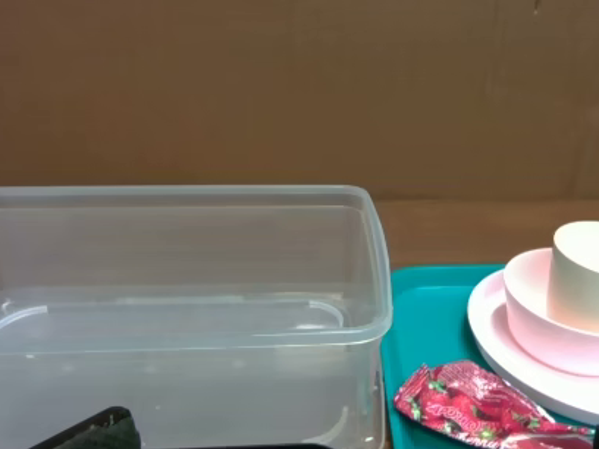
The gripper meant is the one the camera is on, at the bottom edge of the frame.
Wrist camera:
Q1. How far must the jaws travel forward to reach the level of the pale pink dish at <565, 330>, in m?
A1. Around 0.191 m to go.

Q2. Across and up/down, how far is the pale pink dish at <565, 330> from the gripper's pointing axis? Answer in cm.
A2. Move 13.1 cm to the right and 10.4 cm down.

